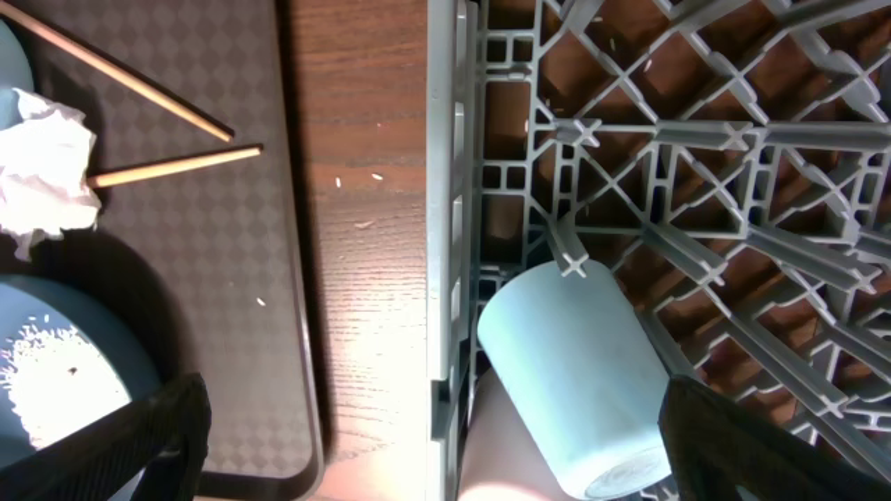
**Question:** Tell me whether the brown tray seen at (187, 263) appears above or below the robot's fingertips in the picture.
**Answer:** above

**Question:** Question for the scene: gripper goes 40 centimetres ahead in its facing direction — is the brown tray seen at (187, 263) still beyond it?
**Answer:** no

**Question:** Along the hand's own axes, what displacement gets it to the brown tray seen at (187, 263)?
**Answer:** left 17.9 centimetres / down 6.9 centimetres / forward 20.8 centimetres

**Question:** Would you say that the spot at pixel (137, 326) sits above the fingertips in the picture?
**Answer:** yes

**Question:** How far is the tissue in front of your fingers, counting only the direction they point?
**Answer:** about 20.2 centimetres

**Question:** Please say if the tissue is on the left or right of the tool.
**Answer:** left

